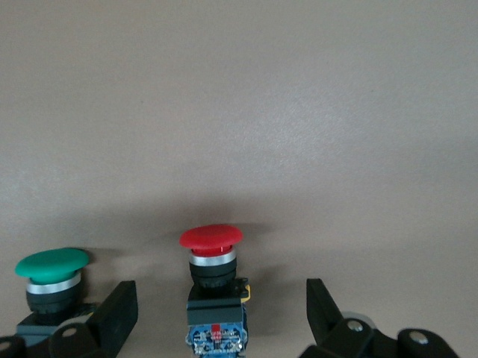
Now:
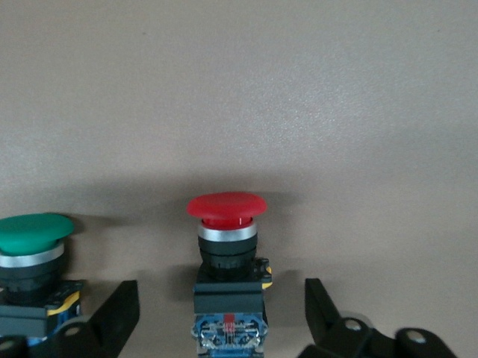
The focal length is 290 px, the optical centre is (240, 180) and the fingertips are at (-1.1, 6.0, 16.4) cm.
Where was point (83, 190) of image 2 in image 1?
[95, 228]
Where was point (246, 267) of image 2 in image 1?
[228, 285]
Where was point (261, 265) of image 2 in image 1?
[241, 284]
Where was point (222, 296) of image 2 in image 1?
[210, 310]
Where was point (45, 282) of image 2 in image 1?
[67, 305]
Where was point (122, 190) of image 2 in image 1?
[127, 226]
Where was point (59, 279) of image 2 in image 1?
[77, 302]
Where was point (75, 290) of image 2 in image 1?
[90, 311]
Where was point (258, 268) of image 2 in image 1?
[239, 286]
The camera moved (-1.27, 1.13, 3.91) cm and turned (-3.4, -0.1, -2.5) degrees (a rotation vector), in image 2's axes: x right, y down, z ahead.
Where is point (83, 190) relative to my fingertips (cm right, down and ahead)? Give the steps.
Match in image 1: (95, 228)
Lens distortion: small
Corrected for the turn = (95, 228) rotated by (3.4, 0.1, 2.5) degrees = (95, 204)
Disparity in y = 204 - 190 = 14 px
Pixels from centre = 204 - 180 = 24 px
Depth = (focal length * move down - pixels from centre * move ahead) / disparity = (290 * 1.13 - 24 * 3.91) / 14 = (327.7 - 93.84) / 14 = 233.86 / 14 = 16.7 cm
Right of the camera: about -9.2 cm
Down from the camera: about 0.6 cm
From the fingertips = (right, down, depth) - fingertips = (-9.2, 0.6, 16.7) - (-1.1, 6.0, 16.4) = (-8.1, -5.4, 0.3) cm
Would the fingertips close on that exact spot? no
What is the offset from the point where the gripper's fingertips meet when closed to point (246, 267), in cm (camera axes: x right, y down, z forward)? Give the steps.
Match in image 1: (228, 285)
Lens distortion: small
Corrected for the turn = (228, 285) rotated by (3.4, 0.1, 2.5) degrees = (225, 265)
Disparity in x = 225 - 246 = -21 px
Pixels from centre = 225 - 240 = -15 px
Depth = (focal length * move right - pixels from centre * move ahead) / disparity = (290 * (-1.27) - (-15) * 3.91) / (-21) = (-368.3 - (-58.65)) / (-21) = -309.65 / (-21) = 14.7 cm
Right of the camera = (x - centre x) * depth / focal length = (246 - 240) * 14.7 / 290 = 0.3 cm
Down from the camera = (y - centre y) * depth / focal length = (267 - 180) * 14.7 / 290 = 4.4 cm
From the fingertips = (right, down, depth) - fingertips = (0.3, 4.4, 14.7) - (-1.1, 6.0, 16.4) = (1.4, -1.6, -1.7) cm
Would the fingertips close on that exact spot? maybe
